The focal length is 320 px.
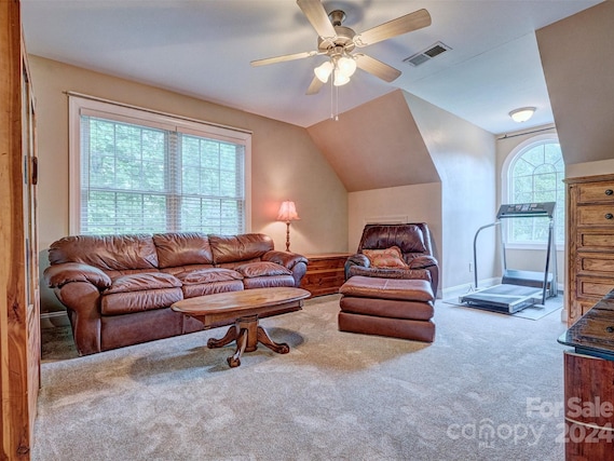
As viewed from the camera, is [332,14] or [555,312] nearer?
[332,14]

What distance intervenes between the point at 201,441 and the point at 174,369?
0.86 meters

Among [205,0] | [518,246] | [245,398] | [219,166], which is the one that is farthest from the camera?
[518,246]

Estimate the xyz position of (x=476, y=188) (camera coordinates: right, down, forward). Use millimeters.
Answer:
(2777, -694, 5331)

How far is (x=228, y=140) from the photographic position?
436 centimetres

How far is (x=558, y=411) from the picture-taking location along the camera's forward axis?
1756mm

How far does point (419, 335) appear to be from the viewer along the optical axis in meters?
2.81

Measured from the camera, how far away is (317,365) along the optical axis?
7.54 ft

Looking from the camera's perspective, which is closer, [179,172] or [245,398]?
[245,398]

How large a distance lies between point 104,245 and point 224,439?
2.50 metres

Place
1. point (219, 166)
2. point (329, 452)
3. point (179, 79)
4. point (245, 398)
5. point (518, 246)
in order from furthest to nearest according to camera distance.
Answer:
point (518, 246), point (219, 166), point (179, 79), point (245, 398), point (329, 452)

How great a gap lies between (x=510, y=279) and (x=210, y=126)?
493 centimetres

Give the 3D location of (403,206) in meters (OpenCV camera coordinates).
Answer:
(1.53, -0.38, 5.13)

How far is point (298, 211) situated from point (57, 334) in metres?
3.50

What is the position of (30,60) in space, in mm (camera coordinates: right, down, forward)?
(-2706, -1658, 2957)

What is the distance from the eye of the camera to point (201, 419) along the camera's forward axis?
5.32ft

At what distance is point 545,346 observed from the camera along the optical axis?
2738 millimetres

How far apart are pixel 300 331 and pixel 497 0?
3.10 meters

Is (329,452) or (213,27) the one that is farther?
(213,27)

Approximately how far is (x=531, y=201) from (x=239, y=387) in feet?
18.4

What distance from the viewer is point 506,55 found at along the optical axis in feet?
10.3

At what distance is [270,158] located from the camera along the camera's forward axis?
4.88 m

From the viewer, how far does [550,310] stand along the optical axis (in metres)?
3.89
